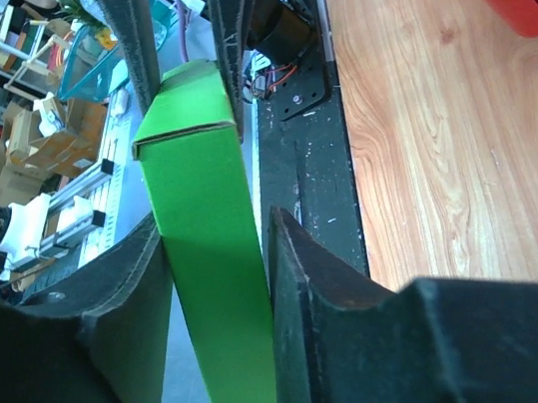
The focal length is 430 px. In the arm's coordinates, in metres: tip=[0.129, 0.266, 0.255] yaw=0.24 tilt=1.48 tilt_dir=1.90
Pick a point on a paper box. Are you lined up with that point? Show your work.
Paper box: at (186, 149)
Where the gripper would land if lowered vertically: (471, 322)
Offset right in the image: about 0.034 m, ignoring height (the point only appears left of the landing spot because of the viewpoint)
Offset up in the image: about -0.007 m, ignoring height (the point only appears above the landing spot because of the viewpoint)
Image right, in the arm's axes = (cos(yaw), sin(yaw)) = (cos(0.24), sin(0.24)) = (0.971, 0.238)
Image up, in the arm's axes = (-sin(yaw), cos(yaw)) = (-0.238, 0.971)
Move = offset right * image right + offset up * image up = 0.034 * (0.971, 0.238) + (-0.007) * (-0.238, 0.971) = (0.035, 0.001) m
New position = tip + move = (0.129, 0.266) + (0.035, 0.001) = (0.164, 0.267) m
Distance to move = sqrt(0.035^2 + 0.001^2) = 0.035 m
Lined up (within 0.02 m)? 0.035 >= 0.02, so no
